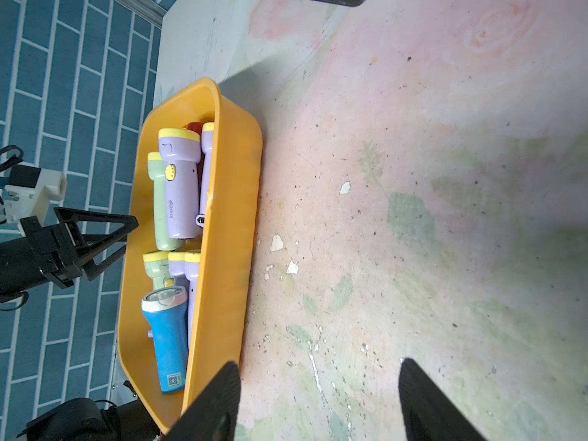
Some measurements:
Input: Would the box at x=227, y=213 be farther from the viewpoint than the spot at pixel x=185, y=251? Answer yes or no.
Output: No
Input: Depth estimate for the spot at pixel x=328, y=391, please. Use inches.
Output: Looks like 8.4 inches.
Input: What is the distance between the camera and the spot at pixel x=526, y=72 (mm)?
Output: Estimated at 143 millimeters.
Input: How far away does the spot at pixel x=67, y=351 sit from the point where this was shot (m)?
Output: 0.581 meters from the camera.
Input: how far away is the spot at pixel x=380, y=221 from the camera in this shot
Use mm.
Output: Depth: 197 millimeters.
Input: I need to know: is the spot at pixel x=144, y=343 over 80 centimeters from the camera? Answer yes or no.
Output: No
